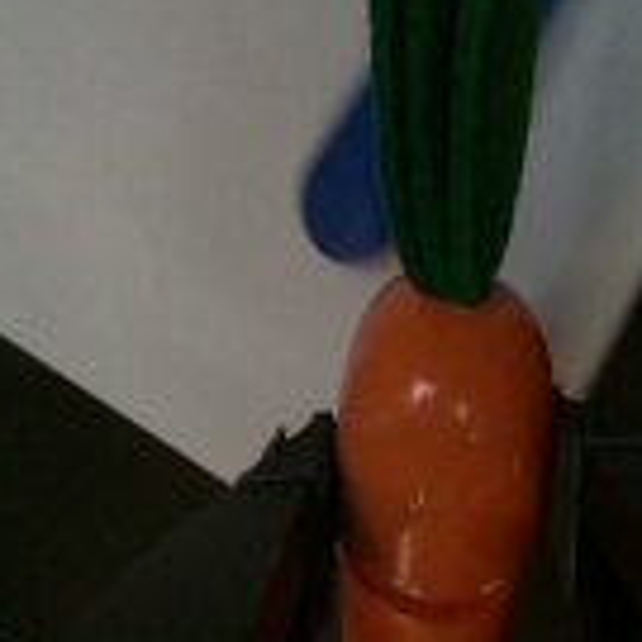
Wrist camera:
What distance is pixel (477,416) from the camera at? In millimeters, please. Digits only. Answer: 111
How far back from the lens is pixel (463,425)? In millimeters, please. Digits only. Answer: 111
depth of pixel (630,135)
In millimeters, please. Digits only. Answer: 174
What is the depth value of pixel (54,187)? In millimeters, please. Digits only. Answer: 252
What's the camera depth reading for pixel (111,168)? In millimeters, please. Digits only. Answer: 240
